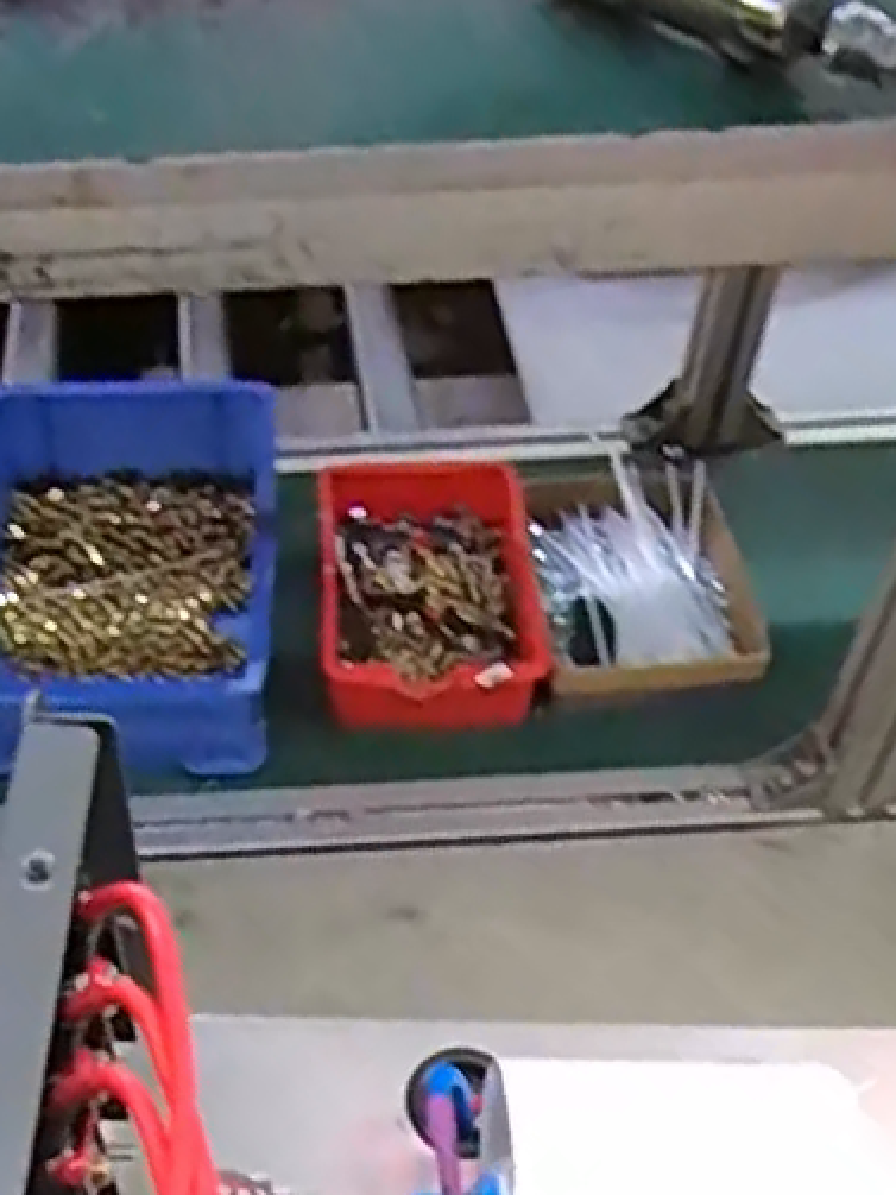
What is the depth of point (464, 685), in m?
0.883
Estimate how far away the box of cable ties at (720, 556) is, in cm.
92.5
